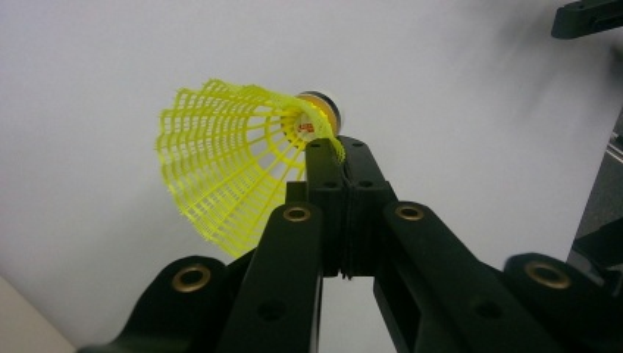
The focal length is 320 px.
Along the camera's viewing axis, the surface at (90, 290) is 177 mm out.
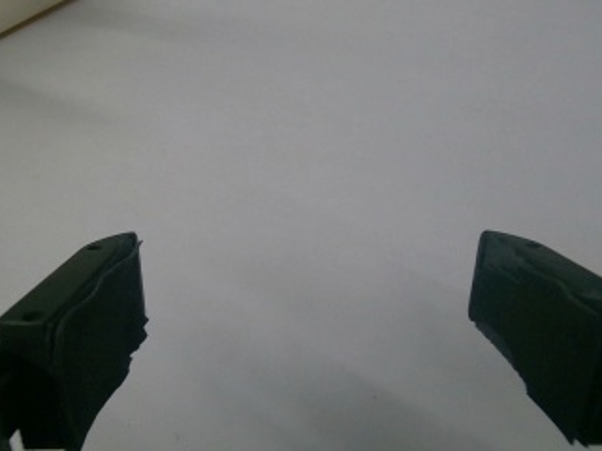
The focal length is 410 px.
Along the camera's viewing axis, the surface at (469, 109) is 216 mm out.
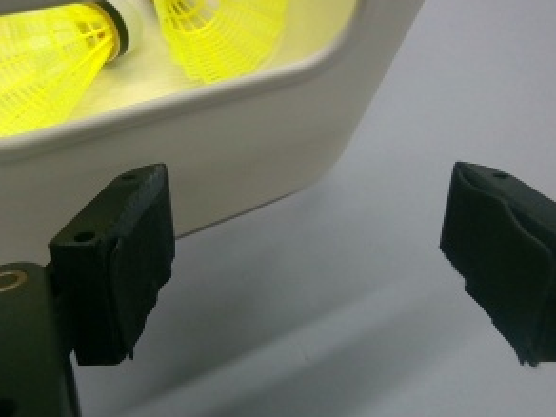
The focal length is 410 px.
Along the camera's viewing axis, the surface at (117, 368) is 142 mm out.
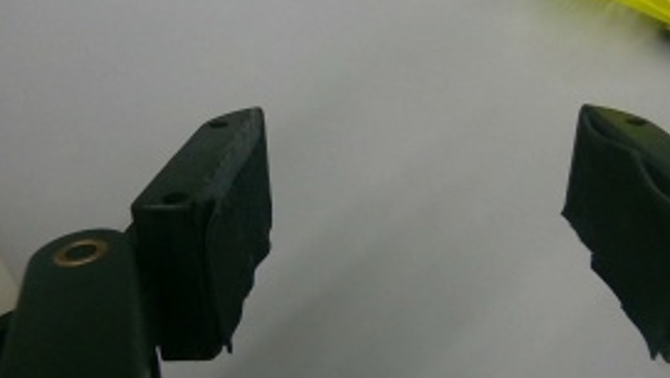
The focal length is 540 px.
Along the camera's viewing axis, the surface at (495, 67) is 196 mm out.
